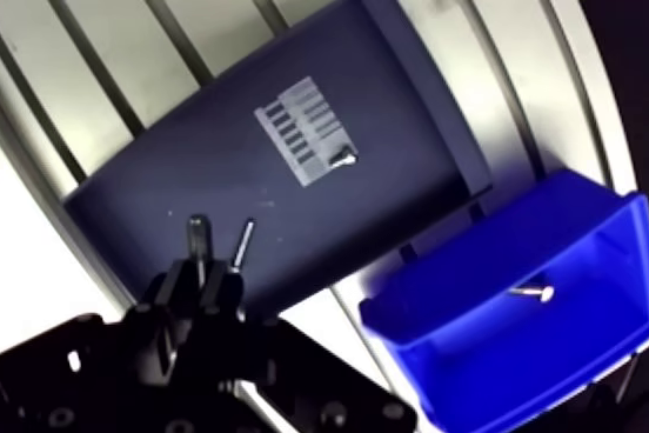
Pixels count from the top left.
> Which sits closer to the frame's left border: the thin grey pin located at (241, 244) or the tiny bright fastener located at (343, 158)?
The thin grey pin
> If we keep only the pixel columns to the right of the thin grey pin located at (241, 244)'s center, is the tiny bright fastener located at (343, 158)'s center kept?
Yes
